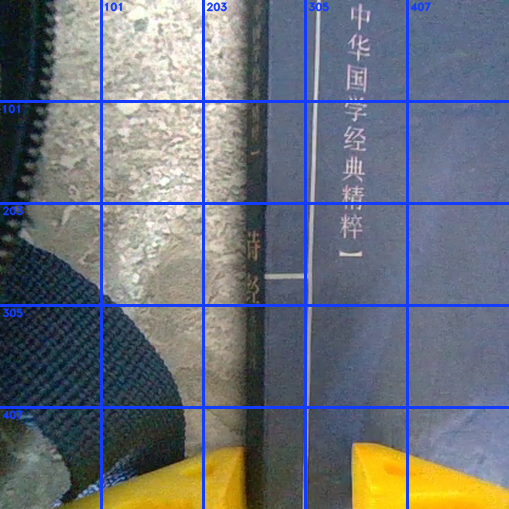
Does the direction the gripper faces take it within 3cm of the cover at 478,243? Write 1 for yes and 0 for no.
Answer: 0
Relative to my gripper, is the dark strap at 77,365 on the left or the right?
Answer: Left
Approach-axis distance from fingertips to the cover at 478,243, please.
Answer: Approximately 3.0cm
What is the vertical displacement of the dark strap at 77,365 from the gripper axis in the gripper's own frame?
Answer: 3.2cm up
